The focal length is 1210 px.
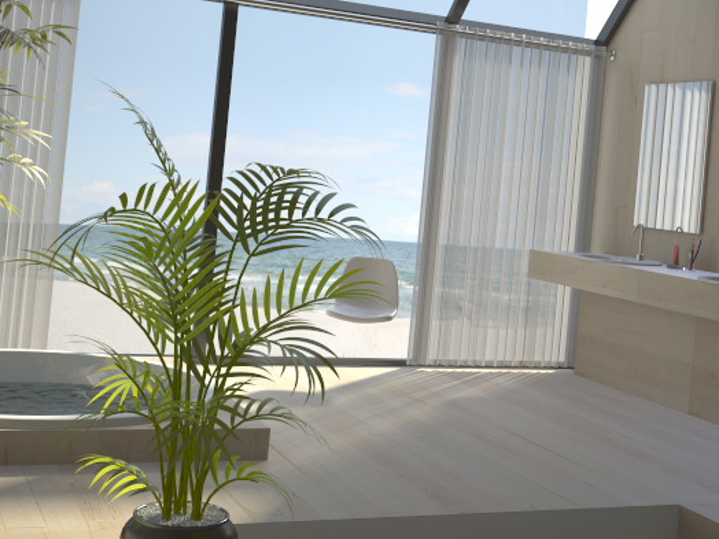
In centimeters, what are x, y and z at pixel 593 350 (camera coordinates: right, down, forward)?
(145, 50, 751)

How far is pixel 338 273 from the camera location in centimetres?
1769

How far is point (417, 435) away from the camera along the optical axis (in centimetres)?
556

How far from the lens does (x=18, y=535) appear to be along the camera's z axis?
3.78m

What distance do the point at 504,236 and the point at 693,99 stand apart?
1.46 metres

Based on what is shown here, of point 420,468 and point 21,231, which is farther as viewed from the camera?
point 21,231

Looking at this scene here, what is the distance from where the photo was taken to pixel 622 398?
695 centimetres

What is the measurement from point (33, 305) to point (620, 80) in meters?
3.76

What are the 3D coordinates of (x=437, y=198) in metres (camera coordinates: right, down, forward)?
(0.47, -0.43, 7.34)

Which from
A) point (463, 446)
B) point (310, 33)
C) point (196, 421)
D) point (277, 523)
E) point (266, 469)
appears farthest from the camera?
point (310, 33)

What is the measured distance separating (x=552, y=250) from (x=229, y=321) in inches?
184

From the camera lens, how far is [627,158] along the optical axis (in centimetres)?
746

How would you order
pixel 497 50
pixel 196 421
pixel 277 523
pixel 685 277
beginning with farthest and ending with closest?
pixel 497 50 → pixel 685 277 → pixel 277 523 → pixel 196 421

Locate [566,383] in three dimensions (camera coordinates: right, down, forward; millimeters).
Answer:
(1244, 685, 7333)

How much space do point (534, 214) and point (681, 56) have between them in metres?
1.35

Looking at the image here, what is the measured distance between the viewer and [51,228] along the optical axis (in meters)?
6.56

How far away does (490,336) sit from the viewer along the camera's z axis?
24.8 ft

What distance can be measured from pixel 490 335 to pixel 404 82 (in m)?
10.4

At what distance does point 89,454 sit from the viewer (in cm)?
466

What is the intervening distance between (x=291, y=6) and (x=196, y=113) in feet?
34.4

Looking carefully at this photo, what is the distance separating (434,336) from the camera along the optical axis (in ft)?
24.4

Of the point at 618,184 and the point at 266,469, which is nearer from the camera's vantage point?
the point at 266,469

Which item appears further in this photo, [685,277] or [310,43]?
[310,43]
